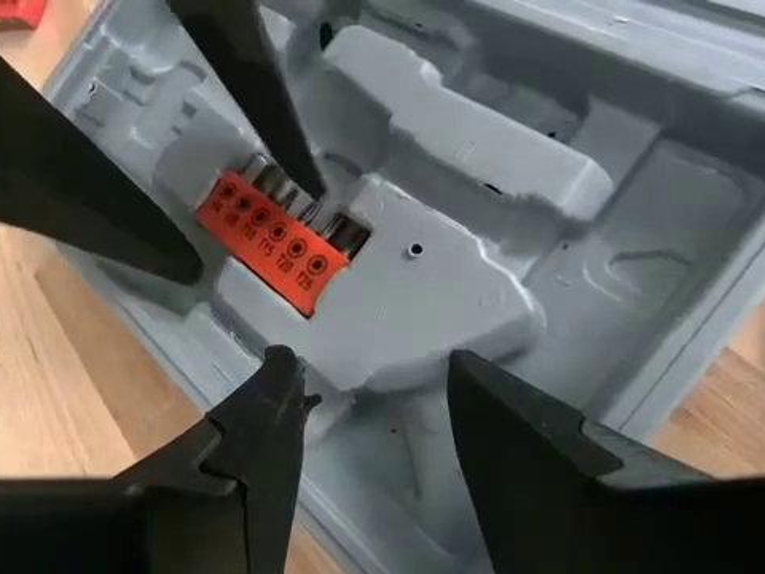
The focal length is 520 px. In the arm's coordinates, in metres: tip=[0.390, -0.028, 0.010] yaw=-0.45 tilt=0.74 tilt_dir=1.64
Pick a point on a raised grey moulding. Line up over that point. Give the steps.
Raised grey moulding: at (432, 295)
Going straight down, the gripper lands at: (396, 380)
Gap right in the picture: about 0.010 m
Gap up in the picture: about 0.018 m
Picture right, in the arm's axes = (cos(yaw), sin(yaw)) = (cos(-0.45), sin(-0.45)) = (0.900, -0.435)
Picture up, in the arm's axes = (-sin(yaw), cos(yaw)) = (0.435, 0.900)
Move = gap right * picture right + gap up * picture up = 0.010 * (0.900, -0.435) + 0.018 * (0.435, 0.900) = (0.017, 0.012) m
Goal = tip + move = (0.390, -0.028) + (0.017, 0.012) = (0.407, -0.016) m
Length of the move = sqrt(0.017^2 + 0.012^2) = 0.021 m
Lined up before moving (within 0.02 m)? 0.021 >= 0.02, so no
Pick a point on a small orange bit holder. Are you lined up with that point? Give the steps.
Small orange bit holder: at (281, 236)
Going straight down, the gripper lands at: (396, 380)
Gap right in the picture: about -0.029 m
Gap up in the picture: about 0.038 m
Picture right, in the arm's axes = (cos(yaw), sin(yaw)) = (cos(-0.45), sin(-0.45)) = (0.900, -0.435)
Picture up, in the arm's axes = (-sin(yaw), cos(yaw)) = (0.435, 0.900)
Move = gap right * picture right + gap up * picture up = -0.029 * (0.900, -0.435) + 0.038 * (0.435, 0.900) = (-0.010, 0.047) m
Goal = tip + move = (0.390, -0.028) + (-0.010, 0.047) = (0.380, 0.019) m
Length of the move = sqrt((-0.010)^2 + 0.047^2) = 0.048 m
Lined up (within 0.02 m)? 0.048 >= 0.02, so no
